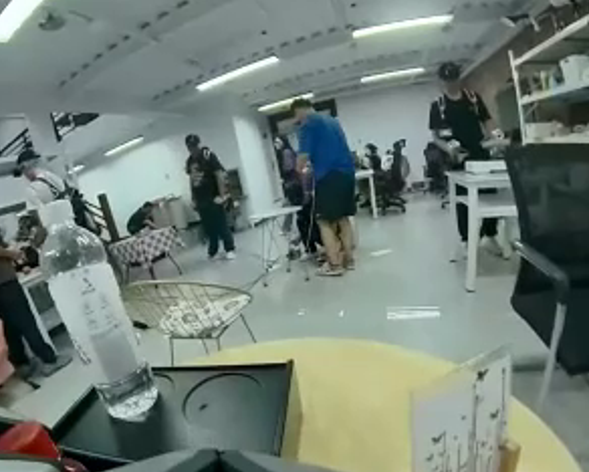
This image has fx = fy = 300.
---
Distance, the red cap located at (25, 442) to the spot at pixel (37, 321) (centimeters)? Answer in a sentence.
I get 254cm.
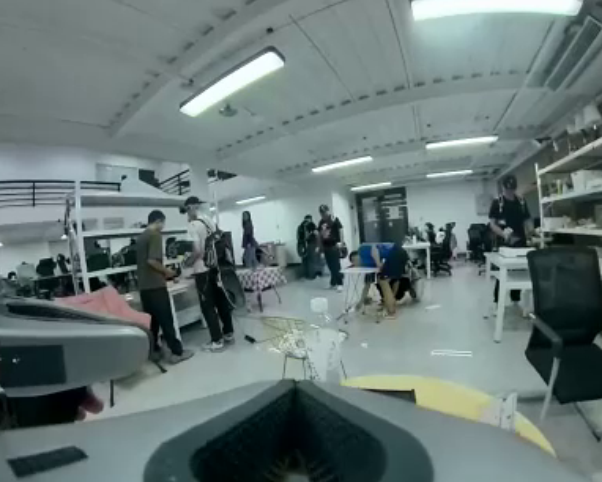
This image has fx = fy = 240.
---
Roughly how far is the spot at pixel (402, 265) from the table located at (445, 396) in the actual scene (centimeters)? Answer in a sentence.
They're about 279cm apart.
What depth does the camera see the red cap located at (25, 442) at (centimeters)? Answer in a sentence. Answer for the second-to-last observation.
I'd estimate 8cm.
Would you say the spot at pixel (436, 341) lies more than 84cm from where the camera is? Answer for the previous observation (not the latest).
yes
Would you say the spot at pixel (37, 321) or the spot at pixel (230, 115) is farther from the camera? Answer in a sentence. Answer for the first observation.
That would be the spot at pixel (230, 115).
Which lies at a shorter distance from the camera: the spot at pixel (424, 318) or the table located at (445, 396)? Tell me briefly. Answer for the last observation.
Closer: the table located at (445, 396)
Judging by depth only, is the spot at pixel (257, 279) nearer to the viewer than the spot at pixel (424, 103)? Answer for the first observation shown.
yes
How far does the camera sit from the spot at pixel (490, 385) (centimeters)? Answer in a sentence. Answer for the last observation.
It's roughly 129cm from the lens.
